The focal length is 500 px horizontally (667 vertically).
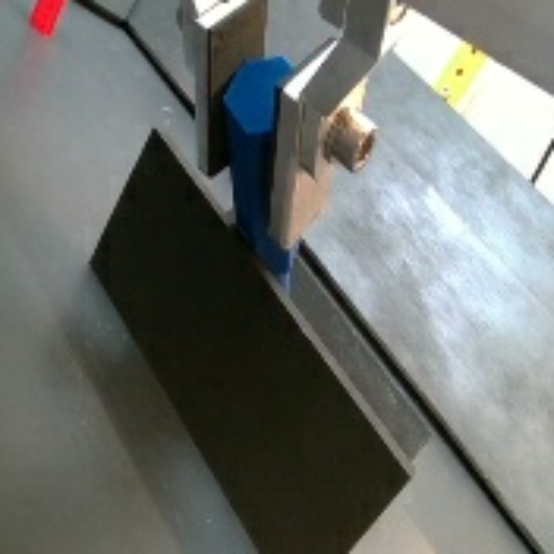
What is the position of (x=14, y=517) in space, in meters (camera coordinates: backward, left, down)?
(-0.103, 0.058, 0.040)

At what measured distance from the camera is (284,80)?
0.119m

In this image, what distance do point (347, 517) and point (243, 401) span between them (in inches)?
1.57

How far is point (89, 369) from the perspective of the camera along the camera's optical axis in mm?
149

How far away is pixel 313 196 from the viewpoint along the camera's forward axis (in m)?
0.138

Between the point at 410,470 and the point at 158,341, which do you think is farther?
the point at 158,341

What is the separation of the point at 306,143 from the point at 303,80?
0.036 feet

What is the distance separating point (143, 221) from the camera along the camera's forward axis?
17.4 cm

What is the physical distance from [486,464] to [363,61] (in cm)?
29.9

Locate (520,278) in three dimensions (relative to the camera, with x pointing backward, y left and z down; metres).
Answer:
(-0.405, -0.190, 0.001)

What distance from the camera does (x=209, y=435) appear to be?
0.161 meters

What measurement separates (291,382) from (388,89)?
1.228 feet

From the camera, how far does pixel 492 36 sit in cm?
6.3

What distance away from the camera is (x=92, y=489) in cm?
12.2

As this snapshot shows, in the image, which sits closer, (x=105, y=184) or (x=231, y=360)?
(x=231, y=360)

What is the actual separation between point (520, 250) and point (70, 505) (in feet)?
1.288

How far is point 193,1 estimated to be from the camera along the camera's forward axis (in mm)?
121

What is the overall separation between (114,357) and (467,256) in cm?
32.4

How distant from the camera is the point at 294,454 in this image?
14.8cm

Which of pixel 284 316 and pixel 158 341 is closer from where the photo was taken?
pixel 284 316

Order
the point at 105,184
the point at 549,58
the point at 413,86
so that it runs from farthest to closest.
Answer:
the point at 413,86 > the point at 105,184 > the point at 549,58

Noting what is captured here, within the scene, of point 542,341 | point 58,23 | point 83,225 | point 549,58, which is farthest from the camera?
point 542,341

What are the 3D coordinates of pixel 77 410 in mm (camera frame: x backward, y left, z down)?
(-135, 57, 29)
